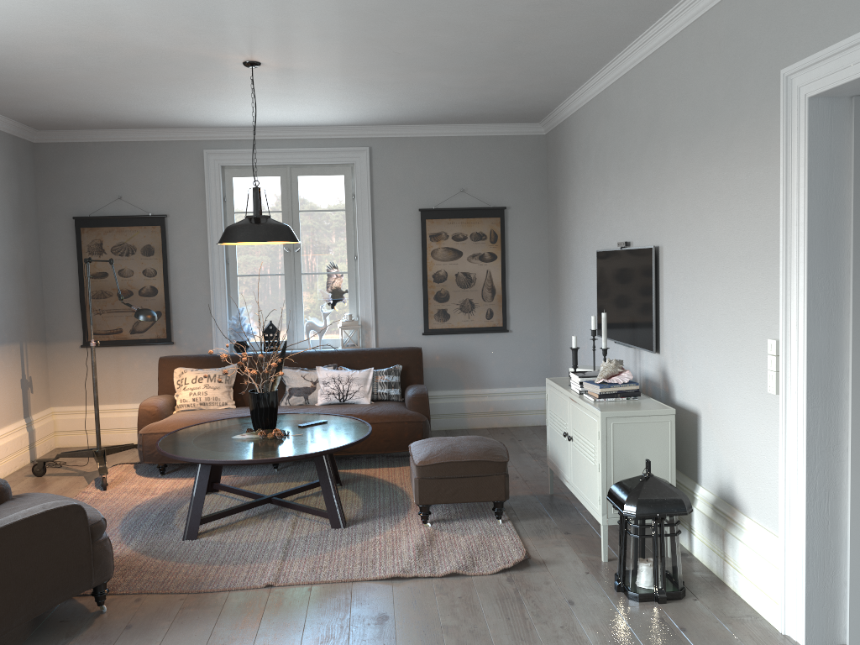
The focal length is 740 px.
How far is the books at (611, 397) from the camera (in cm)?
404.2
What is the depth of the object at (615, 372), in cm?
403.0
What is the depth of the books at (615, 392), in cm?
403.1
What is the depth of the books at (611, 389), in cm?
402.3
